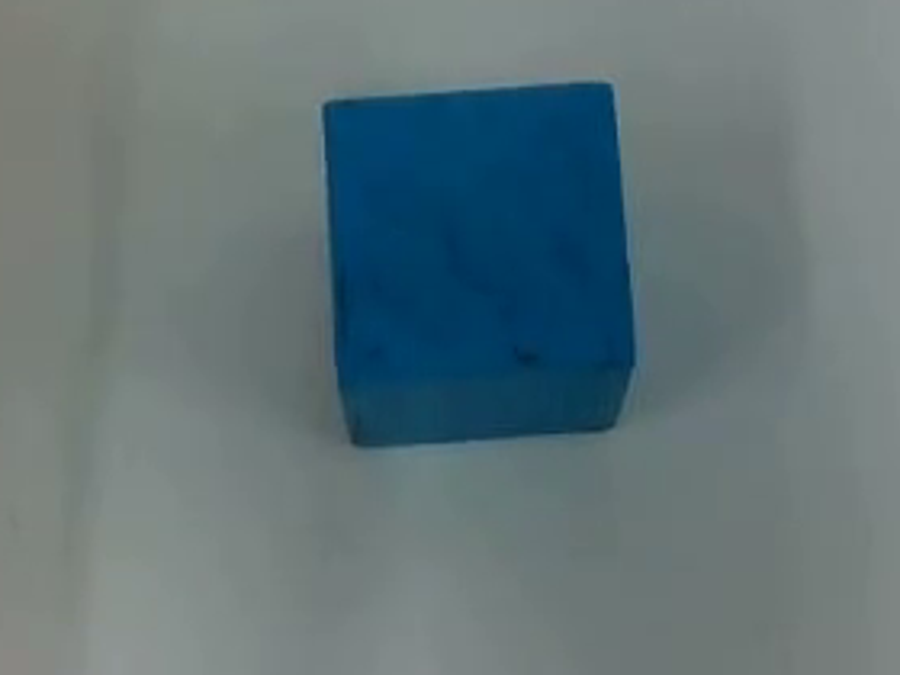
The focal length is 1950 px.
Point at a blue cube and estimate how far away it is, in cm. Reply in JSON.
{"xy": [474, 258], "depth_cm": 32.0}
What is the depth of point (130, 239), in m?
0.377
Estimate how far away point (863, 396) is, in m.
0.366
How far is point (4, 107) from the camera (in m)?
0.385
